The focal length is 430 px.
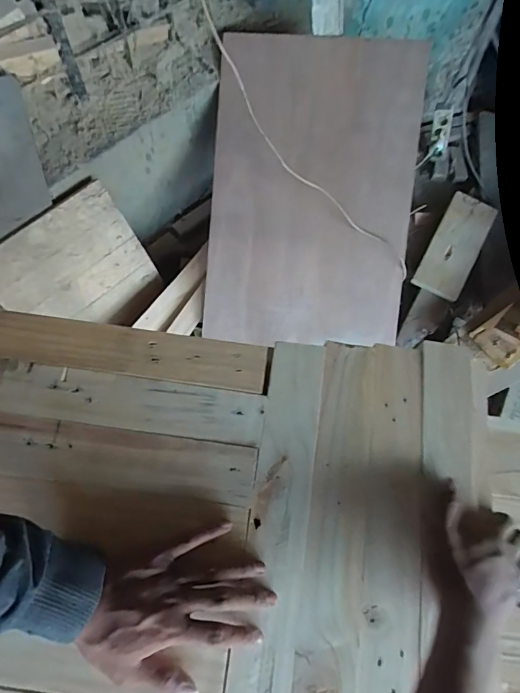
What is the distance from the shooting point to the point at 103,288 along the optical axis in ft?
4.040

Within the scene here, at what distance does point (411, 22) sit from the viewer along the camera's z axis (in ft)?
4.295

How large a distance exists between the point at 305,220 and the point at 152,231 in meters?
0.544

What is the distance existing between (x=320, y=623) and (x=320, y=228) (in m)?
1.010

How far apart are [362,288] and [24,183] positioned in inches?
35.18

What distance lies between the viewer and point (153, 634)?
36.4 cm

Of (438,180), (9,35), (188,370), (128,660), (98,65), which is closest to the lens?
(128,660)

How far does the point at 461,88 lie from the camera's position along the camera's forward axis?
4.975 ft

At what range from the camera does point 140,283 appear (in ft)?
4.299

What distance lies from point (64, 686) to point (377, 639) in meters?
0.288

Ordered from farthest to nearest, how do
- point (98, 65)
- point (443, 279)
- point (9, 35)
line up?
1. point (443, 279)
2. point (98, 65)
3. point (9, 35)

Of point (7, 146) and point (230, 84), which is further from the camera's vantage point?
point (230, 84)

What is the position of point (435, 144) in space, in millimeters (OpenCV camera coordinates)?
(641, -739, 1554)

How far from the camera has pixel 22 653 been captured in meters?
0.392

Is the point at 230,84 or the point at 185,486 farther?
the point at 230,84

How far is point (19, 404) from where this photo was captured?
0.469 m

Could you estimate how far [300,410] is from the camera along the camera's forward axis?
479 millimetres

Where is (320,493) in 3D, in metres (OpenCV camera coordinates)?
(0.063, 0.155, 0.449)

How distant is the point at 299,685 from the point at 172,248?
122.6cm

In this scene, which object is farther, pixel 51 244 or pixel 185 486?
pixel 51 244

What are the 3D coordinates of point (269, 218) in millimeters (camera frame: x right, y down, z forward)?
(28, -369, 1225)

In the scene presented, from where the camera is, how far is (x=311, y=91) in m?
1.151

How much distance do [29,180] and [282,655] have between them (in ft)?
3.558
